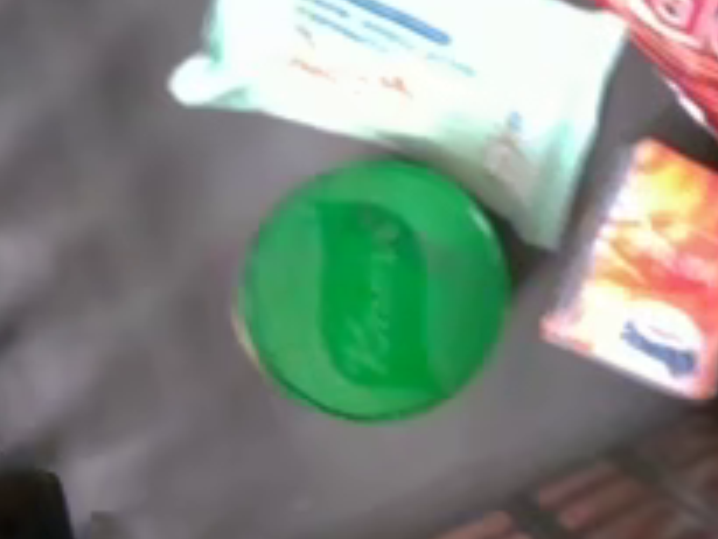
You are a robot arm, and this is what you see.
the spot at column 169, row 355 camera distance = 0.372 m.
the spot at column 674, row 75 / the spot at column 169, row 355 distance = 0.188 m.
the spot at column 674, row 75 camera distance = 0.380 m.
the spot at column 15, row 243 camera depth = 0.368 m.
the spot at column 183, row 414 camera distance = 0.372 m.
